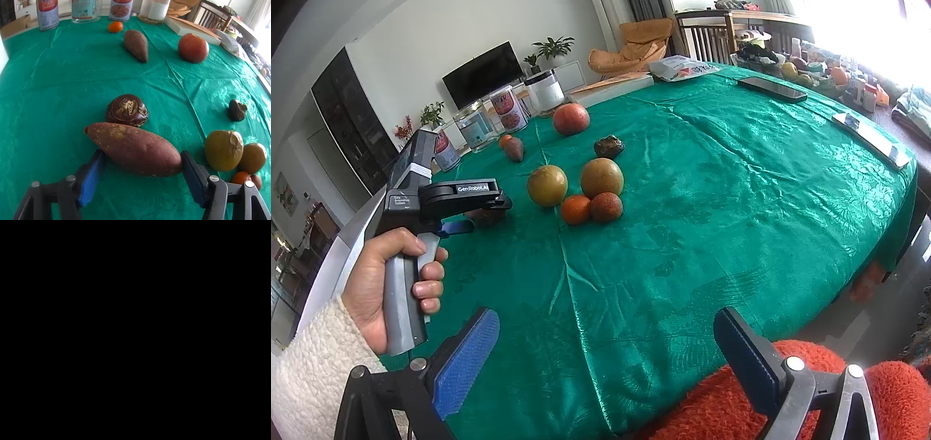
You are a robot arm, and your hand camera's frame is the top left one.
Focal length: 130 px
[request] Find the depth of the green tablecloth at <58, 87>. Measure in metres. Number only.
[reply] 0.156
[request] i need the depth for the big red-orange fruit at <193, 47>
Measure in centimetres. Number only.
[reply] 21.7
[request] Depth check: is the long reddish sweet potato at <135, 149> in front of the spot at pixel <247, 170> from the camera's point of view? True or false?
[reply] True.
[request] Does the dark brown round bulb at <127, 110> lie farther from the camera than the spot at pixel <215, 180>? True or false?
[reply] True.
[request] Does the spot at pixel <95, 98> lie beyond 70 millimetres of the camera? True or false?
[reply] True.
